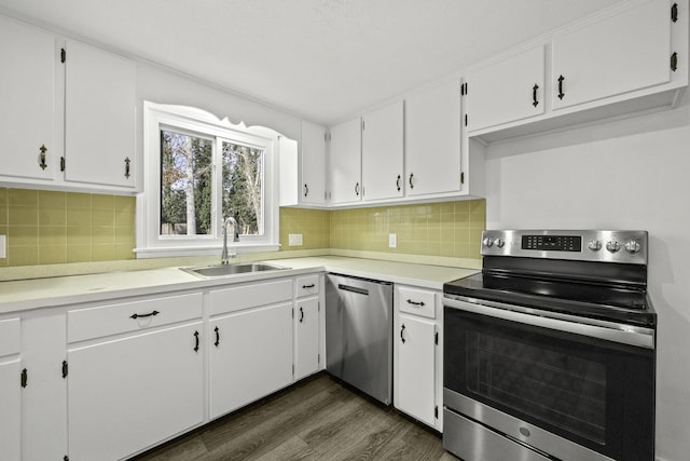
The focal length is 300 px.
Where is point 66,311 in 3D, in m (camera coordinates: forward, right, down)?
(1.32, -1.22, 0.35)

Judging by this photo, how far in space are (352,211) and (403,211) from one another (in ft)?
2.04

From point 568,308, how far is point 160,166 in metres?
2.53

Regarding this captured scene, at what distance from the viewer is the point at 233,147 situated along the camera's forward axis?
103 inches

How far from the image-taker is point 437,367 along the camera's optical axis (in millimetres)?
1698

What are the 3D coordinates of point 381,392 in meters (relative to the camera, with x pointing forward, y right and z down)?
(1.97, 0.24, 1.06)

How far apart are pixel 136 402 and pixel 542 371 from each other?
6.27 feet

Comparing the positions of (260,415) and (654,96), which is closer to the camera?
(654,96)

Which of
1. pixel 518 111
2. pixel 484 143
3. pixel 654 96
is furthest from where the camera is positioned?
pixel 484 143

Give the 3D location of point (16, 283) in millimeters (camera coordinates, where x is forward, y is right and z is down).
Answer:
(1547, -1688, 272)

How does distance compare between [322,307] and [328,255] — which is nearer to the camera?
[322,307]

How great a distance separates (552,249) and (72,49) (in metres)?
2.83

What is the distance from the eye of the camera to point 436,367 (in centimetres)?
170

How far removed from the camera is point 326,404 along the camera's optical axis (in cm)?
206

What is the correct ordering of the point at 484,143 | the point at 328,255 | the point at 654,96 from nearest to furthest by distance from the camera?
the point at 654,96
the point at 484,143
the point at 328,255

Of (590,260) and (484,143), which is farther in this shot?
(484,143)

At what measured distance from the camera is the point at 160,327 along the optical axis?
1.56 metres

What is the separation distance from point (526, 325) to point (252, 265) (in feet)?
6.31

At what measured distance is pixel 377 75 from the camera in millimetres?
2049

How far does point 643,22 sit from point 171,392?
9.47 ft

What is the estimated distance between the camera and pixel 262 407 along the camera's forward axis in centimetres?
202

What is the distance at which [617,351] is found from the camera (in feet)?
3.68

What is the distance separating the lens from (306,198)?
2.78m
